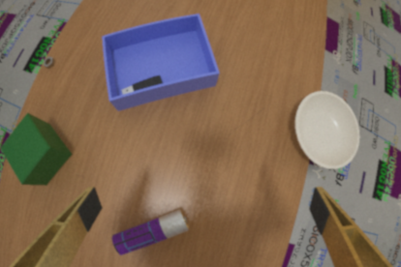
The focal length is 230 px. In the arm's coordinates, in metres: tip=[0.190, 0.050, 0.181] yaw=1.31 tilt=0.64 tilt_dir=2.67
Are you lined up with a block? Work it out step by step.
Block: pixel (35, 151)
Going straight down, the gripper lands at: (193, 192)
Error right in the picture: about -0.142 m
Error up in the picture: about 0.029 m
Picture right, in the arm's axes = (cos(yaw), sin(yaw)) = (cos(1.31), sin(1.31)) = (0.258, 0.966)
Picture up, in the arm's axes = (-sin(yaw), cos(yaw)) = (-0.966, 0.258)
Move = error right * picture right + error up * picture up = -0.142 * (0.258, 0.966) + 0.029 * (-0.966, 0.258) = (-0.065, -0.130) m
Target = tip + move = (0.190, 0.050) + (-0.065, -0.130) = (0.125, -0.080) m
Length of the move = sqrt((-0.065)^2 + (-0.130)^2) = 0.145 m
Lined up (within 0.02 m)? 0.145 >= 0.02, so no
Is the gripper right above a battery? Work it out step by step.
Battery: pixel (150, 232)
Going straight down, the gripper lands at: (193, 192)
Error right in the picture: about -0.038 m
Error up in the picture: about -0.036 m
Picture right, in the arm's axes = (cos(yaw), sin(yaw)) = (cos(1.31), sin(1.31)) = (0.258, 0.966)
Picture up, in the arm's axes = (-sin(yaw), cos(yaw)) = (-0.966, 0.258)
Move = error right * picture right + error up * picture up = -0.038 * (0.258, 0.966) + (-0.036) * (-0.966, 0.258) = (0.025, -0.046) m
Target = tip + move = (0.190, 0.050) + (0.025, -0.046) = (0.215, 0.004) m
Length of the move = sqrt(0.025^2 + (-0.046)^2) = 0.052 m
Lined up (within 0.02 m)? 0.052 >= 0.02, so no
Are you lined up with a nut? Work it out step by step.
Nut: pixel (49, 60)
Going straight down, the gripper lands at: (193, 192)
Error right in the picture: about -0.183 m
Error up in the picture: about 0.145 m
Picture right, in the arm's axes = (cos(yaw), sin(yaw)) = (cos(1.31), sin(1.31)) = (0.258, 0.966)
Picture up, in the arm's axes = (-sin(yaw), cos(yaw)) = (-0.966, 0.258)
Move = error right * picture right + error up * picture up = -0.183 * (0.258, 0.966) + 0.145 * (-0.966, 0.258) = (-0.187, -0.139) m
Target = tip + move = (0.190, 0.050) + (-0.187, -0.139) = (0.003, -0.089) m
Length of the move = sqrt((-0.187)^2 + (-0.139)^2) = 0.233 m
Lined up (within 0.02 m)? 0.233 >= 0.02, so no
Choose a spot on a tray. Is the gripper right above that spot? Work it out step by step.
Tray: pixel (160, 57)
Going straight down, the gripper lands at: (193, 192)
Error right in the picture: about -0.039 m
Error up in the picture: about 0.140 m
Picture right, in the arm's axes = (cos(yaw), sin(yaw)) = (cos(1.31), sin(1.31)) = (0.258, 0.966)
Picture up, in the arm's axes = (-sin(yaw), cos(yaw)) = (-0.966, 0.258)
Move = error right * picture right + error up * picture up = -0.039 * (0.258, 0.966) + 0.140 * (-0.966, 0.258) = (-0.145, -0.002) m
Target = tip + move = (0.190, 0.050) + (-0.145, -0.002) = (0.045, 0.048) m
Length of the move = sqrt((-0.145)^2 + (-0.002)^2) = 0.145 m
Lined up (within 0.02 m)? 0.145 >= 0.02, so no
